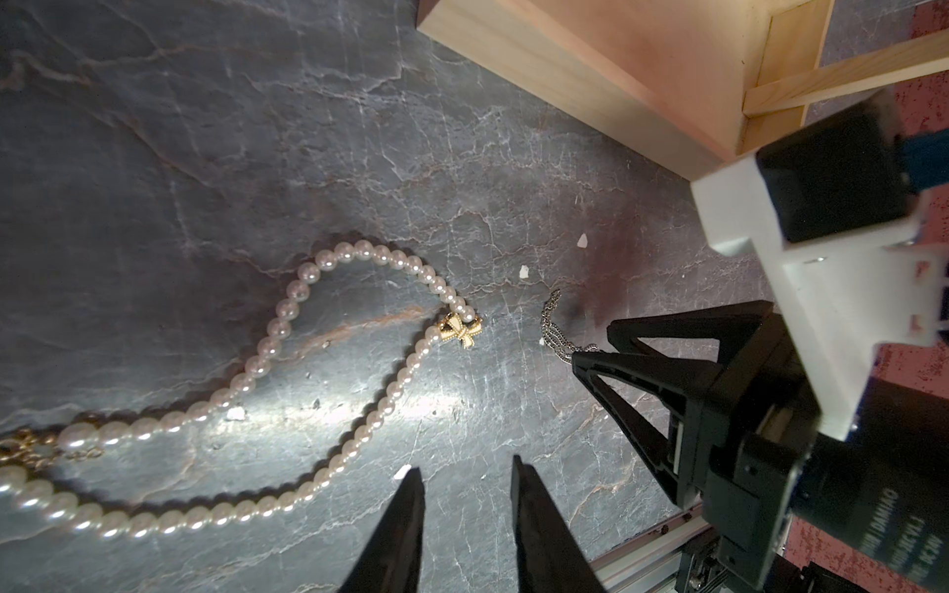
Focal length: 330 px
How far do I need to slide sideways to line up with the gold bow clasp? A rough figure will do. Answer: 9 millimetres to the left to line up with the gold bow clasp.
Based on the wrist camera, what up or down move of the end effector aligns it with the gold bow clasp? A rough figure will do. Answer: 1 millimetre up relative to the gripper axis.
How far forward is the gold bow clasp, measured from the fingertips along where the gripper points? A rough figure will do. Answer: 76 millimetres from the fingertips.
